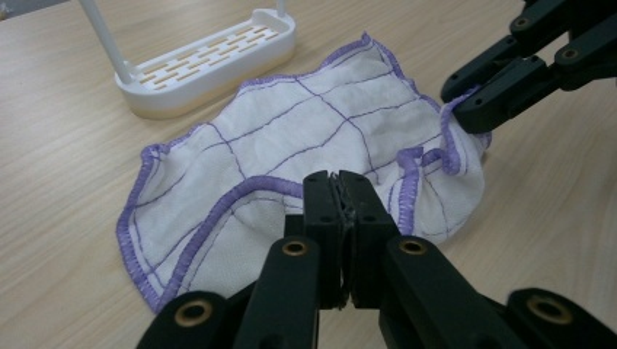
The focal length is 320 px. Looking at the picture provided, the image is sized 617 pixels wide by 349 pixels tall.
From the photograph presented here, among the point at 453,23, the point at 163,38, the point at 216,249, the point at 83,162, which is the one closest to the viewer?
the point at 216,249

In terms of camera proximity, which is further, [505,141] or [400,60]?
[400,60]

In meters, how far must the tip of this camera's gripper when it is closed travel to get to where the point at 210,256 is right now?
0.083

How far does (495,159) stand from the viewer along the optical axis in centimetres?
23.2

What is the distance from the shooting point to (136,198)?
0.621 ft

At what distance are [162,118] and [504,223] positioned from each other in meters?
0.255

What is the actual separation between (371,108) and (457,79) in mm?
91

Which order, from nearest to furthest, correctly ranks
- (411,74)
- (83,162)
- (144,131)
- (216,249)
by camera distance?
(216,249) < (83,162) < (144,131) < (411,74)

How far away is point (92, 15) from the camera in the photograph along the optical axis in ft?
0.634

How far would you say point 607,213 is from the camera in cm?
20.5

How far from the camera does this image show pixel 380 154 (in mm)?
222

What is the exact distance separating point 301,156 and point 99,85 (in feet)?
0.657

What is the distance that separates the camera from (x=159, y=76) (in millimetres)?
265

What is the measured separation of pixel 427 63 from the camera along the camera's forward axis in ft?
1.009

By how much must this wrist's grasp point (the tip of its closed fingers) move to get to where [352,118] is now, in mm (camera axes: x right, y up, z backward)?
(23, 49, -122)

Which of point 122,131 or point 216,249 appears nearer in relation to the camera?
point 216,249

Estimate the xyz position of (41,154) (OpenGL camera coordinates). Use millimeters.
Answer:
(-192, 14, -225)

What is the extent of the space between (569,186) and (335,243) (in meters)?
0.222

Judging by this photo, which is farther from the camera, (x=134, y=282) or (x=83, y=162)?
(x=83, y=162)

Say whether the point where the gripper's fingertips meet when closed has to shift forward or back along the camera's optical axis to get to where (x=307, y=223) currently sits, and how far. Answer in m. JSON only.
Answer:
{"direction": "back", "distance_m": 0.034}

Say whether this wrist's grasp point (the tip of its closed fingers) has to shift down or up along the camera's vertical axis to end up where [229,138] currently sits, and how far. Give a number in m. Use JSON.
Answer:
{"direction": "up", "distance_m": 0.032}

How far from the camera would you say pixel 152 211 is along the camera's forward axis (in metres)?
0.188

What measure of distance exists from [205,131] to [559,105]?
0.296 m

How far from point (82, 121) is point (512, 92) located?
0.291 metres

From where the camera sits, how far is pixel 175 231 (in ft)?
0.590

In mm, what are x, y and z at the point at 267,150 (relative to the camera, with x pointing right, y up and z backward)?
(-29, 17, -220)

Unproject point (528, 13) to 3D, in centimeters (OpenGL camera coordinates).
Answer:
(10.7, 7.9, -15.3)
